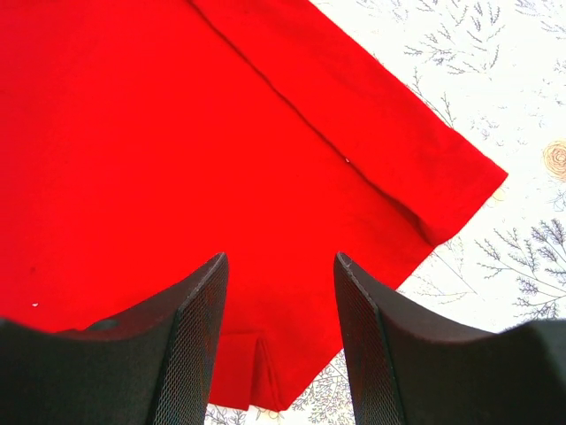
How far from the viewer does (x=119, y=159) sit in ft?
0.931

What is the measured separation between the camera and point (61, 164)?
0.283 m

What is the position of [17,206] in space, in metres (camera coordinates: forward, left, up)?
(0.275, 0.213, 0.008)

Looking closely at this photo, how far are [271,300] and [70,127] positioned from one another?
0.221 metres

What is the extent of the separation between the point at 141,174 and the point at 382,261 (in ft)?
0.671

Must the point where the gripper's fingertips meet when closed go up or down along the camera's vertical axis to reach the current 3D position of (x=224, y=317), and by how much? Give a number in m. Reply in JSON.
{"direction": "down", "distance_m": 0.057}

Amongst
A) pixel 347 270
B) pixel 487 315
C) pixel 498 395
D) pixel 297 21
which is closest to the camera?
pixel 498 395

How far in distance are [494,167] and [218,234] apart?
226 mm

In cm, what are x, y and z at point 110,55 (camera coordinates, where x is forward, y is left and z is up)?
(30.3, 15.2, 14.2)

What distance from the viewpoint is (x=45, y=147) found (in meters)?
0.285

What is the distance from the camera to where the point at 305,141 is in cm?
28.8

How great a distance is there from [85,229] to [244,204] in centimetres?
12.7

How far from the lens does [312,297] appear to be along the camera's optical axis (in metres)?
0.265

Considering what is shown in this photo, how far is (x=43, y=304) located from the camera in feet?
0.857

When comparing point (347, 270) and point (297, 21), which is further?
point (297, 21)

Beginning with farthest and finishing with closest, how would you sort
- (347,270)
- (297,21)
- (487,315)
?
(297,21) → (487,315) → (347,270)

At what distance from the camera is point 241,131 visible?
0.949 ft

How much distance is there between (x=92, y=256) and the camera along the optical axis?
0.269m

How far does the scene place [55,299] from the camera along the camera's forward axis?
262 mm

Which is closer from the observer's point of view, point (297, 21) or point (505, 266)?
point (505, 266)

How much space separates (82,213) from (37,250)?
0.043 m

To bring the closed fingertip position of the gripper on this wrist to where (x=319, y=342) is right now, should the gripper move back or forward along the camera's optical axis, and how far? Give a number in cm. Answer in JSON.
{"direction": "forward", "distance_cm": 11.0}

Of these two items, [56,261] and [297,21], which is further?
[297,21]

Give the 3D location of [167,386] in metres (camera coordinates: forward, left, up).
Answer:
(0.072, 0.024, -0.036)

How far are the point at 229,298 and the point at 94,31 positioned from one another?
0.265m

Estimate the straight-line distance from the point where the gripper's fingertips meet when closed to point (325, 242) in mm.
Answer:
128

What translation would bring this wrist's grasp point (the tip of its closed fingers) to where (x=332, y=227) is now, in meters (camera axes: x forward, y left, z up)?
(0.126, -0.041, 0.011)
